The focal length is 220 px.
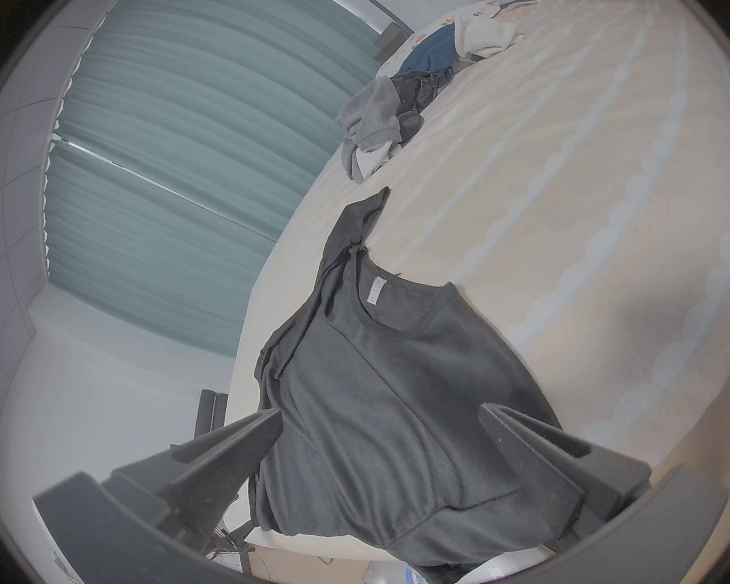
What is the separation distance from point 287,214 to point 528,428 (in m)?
1.78

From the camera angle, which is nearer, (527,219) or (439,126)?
(527,219)

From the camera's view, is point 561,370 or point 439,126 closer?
point 561,370

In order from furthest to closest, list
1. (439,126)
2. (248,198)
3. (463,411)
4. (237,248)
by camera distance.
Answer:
(237,248)
(248,198)
(439,126)
(463,411)

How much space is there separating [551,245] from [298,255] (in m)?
0.63

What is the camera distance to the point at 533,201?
0.14 meters

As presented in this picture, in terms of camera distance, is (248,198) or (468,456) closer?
(468,456)

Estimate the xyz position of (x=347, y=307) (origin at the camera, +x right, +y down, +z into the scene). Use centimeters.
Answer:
(-2.3, 2.0, 28.1)

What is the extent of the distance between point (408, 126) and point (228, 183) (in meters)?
1.50

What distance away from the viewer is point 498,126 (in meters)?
0.20

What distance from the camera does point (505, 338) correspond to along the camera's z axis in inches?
4.92

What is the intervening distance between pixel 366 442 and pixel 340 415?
51 mm

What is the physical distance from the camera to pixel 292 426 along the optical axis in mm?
275

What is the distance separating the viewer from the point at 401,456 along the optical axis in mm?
139

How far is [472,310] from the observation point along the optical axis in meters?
0.15

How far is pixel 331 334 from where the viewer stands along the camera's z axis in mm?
298

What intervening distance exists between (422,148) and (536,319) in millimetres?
319

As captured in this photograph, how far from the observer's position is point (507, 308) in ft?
0.43

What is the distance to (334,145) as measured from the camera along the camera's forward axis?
4.435 feet

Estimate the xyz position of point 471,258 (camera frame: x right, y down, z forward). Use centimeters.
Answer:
(9.1, -3.0, 17.2)

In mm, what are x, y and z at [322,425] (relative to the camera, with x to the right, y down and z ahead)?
(-52, 157, 228)

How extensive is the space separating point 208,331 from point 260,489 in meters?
2.30

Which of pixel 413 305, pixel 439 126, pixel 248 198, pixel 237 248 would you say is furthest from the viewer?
pixel 237 248
